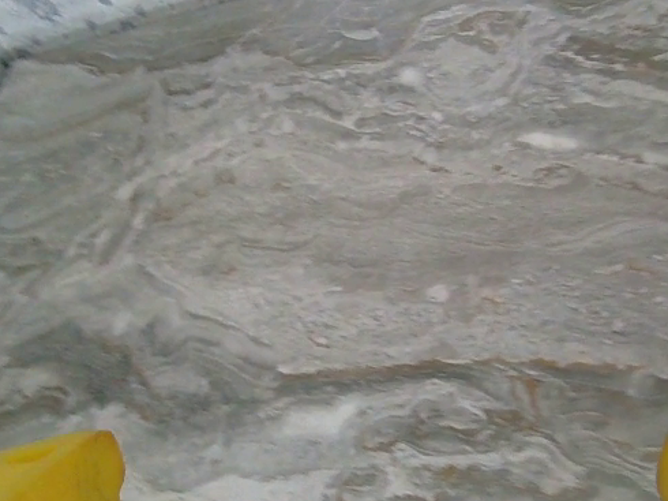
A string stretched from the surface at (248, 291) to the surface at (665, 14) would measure 31 cm.
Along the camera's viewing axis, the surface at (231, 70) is 43 cm out.
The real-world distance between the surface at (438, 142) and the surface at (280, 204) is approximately 10 cm.
